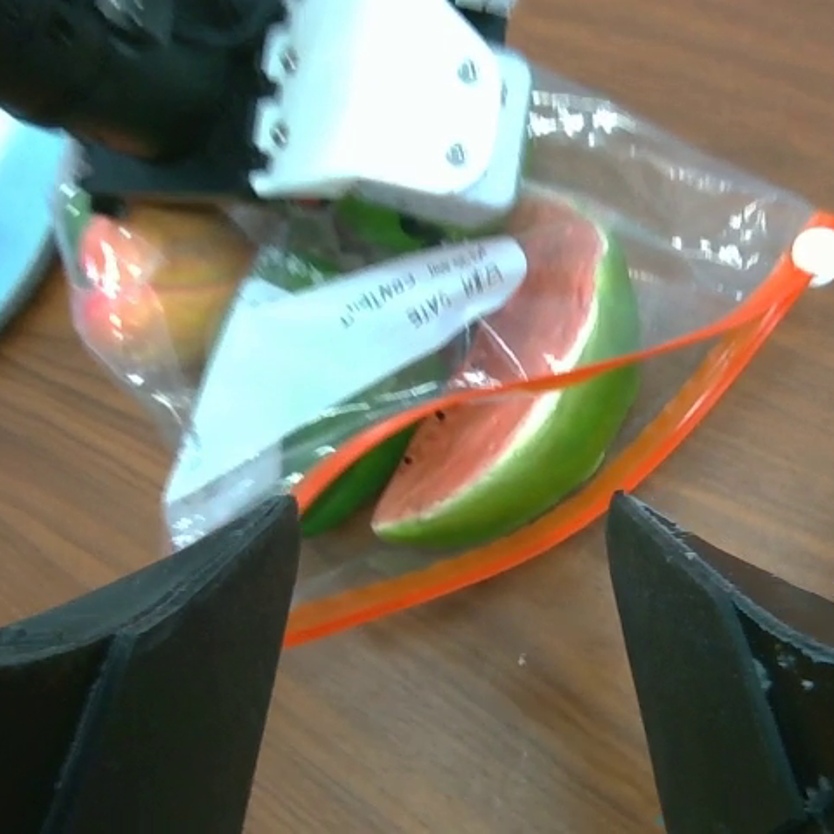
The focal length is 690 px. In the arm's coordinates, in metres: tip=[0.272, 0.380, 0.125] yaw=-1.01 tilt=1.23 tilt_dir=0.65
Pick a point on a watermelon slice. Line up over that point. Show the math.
Watermelon slice: pixel (530, 417)
Spot straight below the gripper: (521, 575)
Gap right in the image ≈ 0.011 m
Gap up in the image ≈ 0.042 m
Image right, in the arm's axes = (cos(yaw), sin(yaw)) = (cos(-1.01), sin(-1.01)) = (0.532, -0.847)
Image up, in the arm's axes = (-sin(yaw), cos(yaw)) = (0.847, 0.532)
Move = gap right × image right + gap up × image up = 0.011 × (0.532, -0.847) + 0.042 × (0.847, 0.532) = (0.041, 0.013) m
New position = tip + move = (0.272, 0.380) + (0.041, 0.013) = (0.313, 0.393) m
Distance to move = √(0.041² + 0.013²) = 0.043 m
Lined up already (within 0.02 m)? 0.043 ≥ 0.02, so no
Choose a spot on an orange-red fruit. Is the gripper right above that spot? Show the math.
Orange-red fruit: pixel (167, 271)
Spot straight below the gripper: (521, 575)
Gap right in the image ≈ -0.106 m
Gap up in the image ≈ 0.094 m
Image right, in the arm's axes = (cos(yaw), sin(yaw)) = (cos(-1.01), sin(-1.01)) = (0.532, -0.847)
Image up, in the arm's axes = (-sin(yaw), cos(yaw)) = (0.847, 0.532)
Move = gap right × image right + gap up × image up = -0.106 × (0.532, -0.847) + 0.094 × (0.847, 0.532) = (0.023, 0.140) m
New position = tip + move = (0.272, 0.380) + (0.023, 0.140) = (0.295, 0.520) m
Distance to move = √(0.023² + 0.140²) = 0.142 m
Lined up (within 0.02 m)? 0.142 ≥ 0.02, so no
